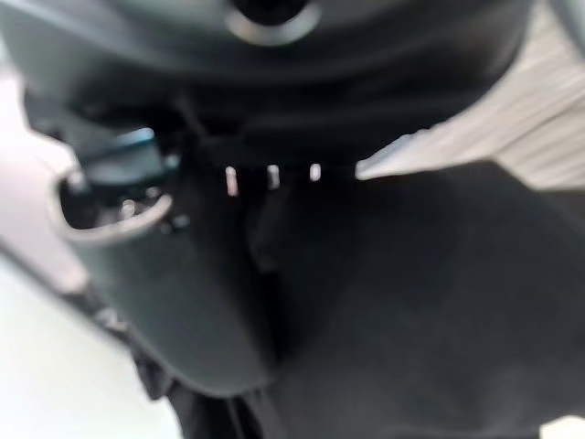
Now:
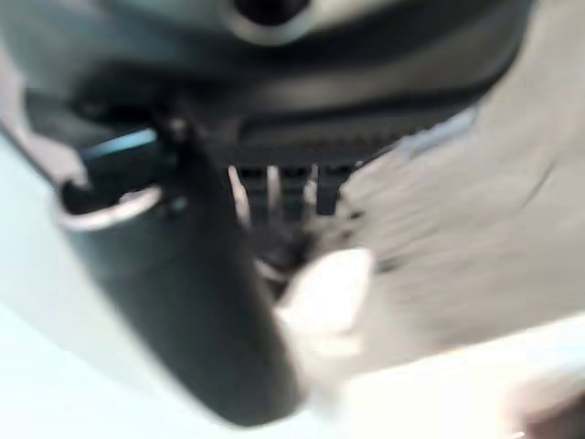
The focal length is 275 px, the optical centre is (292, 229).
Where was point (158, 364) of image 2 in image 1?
moved
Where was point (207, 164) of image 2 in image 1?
on the gripper
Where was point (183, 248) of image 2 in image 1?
on the gripper
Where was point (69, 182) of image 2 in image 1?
on the gripper
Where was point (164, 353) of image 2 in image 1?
on the gripper
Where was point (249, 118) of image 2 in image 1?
on the gripper
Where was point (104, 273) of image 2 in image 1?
on the gripper
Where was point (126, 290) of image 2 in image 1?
on the gripper
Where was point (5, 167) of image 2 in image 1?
out of view
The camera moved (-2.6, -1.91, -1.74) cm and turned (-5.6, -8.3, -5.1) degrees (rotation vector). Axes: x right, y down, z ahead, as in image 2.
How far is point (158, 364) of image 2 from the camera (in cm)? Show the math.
Match in image 1: it moved, so can't triangulate
Estimated depth: about 8.0 cm
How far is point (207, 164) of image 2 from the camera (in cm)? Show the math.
Match in image 1: it moves with the camera, so can't triangulate
Estimated depth: about 6.2 cm
